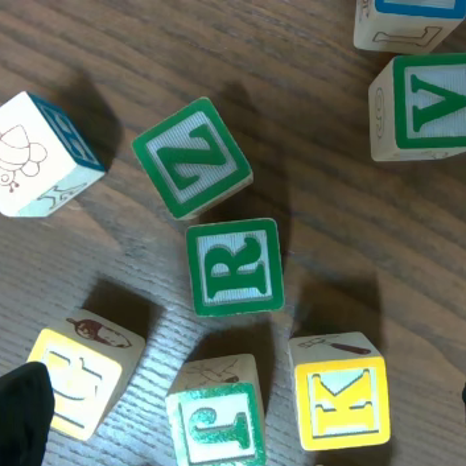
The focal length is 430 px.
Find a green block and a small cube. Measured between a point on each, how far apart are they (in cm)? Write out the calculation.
Green block: pixel (233, 248), depth ≈ 13.8 cm
Small cube: pixel (335, 361), depth ≈ 14.0 cm
Difference in the image plane ≈ 5.0 cm
Depth difference = 14.0 − 13.8 = 0.2 cm
Straight-line distance = √(difference in the image plane² + depth difference²) = √(5.0² + 0.2²) = 5.0 cm
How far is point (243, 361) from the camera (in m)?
0.16
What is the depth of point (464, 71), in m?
0.14
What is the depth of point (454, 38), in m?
0.16
